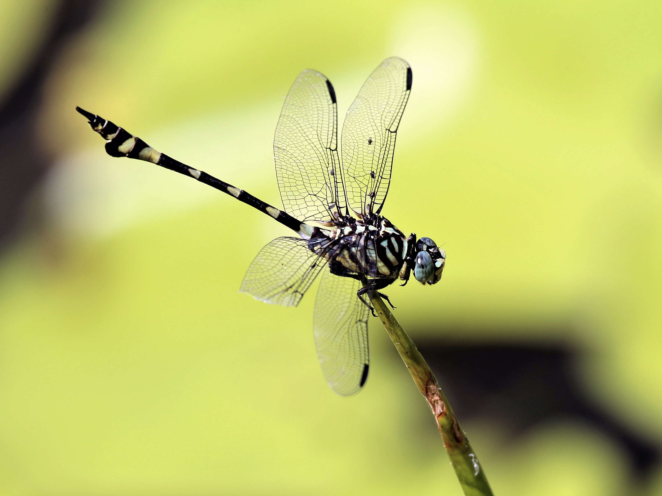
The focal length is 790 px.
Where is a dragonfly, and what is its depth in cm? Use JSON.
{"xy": [326, 210], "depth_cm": 13.9}
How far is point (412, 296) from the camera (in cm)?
18.8
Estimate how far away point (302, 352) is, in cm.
18.8
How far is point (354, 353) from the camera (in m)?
0.130
